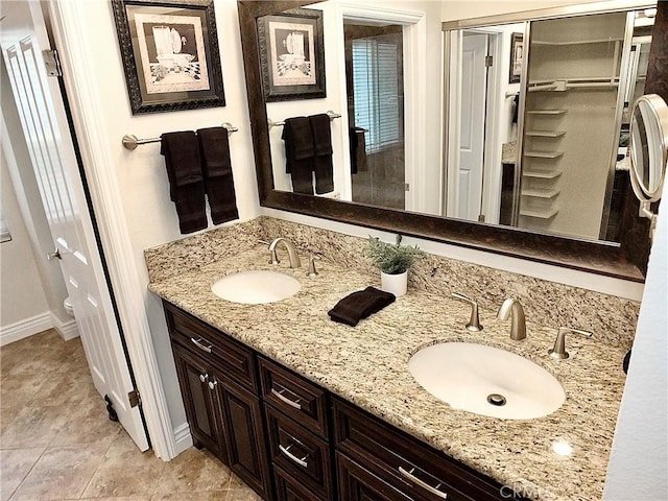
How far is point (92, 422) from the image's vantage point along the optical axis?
2502 millimetres

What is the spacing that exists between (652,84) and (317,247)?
134 centimetres

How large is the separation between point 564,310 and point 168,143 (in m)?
1.51

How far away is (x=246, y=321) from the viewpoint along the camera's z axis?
155 centimetres

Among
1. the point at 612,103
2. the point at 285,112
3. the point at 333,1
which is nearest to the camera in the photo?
the point at 612,103

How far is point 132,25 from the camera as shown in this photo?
1.69 m

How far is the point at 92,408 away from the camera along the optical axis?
261 centimetres

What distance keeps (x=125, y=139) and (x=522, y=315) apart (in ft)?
4.94

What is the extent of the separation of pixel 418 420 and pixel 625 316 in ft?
2.11

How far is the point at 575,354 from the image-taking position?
1248mm

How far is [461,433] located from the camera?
0.99 meters

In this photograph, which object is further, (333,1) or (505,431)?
(333,1)

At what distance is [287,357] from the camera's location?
133cm

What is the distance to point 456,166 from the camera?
5.02 feet

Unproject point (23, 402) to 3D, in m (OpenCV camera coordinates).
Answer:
(-1.80, 0.88, 2.71)

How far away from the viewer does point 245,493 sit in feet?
6.55

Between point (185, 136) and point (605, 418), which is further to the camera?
point (185, 136)

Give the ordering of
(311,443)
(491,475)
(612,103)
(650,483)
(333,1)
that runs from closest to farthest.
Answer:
(650,483), (491,475), (612,103), (311,443), (333,1)

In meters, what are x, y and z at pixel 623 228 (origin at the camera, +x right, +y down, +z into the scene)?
(0.74, -0.06, 1.20)

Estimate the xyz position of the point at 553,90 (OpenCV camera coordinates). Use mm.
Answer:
(584, -426, 1240)

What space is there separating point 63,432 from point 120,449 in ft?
1.30

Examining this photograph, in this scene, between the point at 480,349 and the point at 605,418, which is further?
the point at 480,349

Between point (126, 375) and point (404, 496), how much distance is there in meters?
1.43
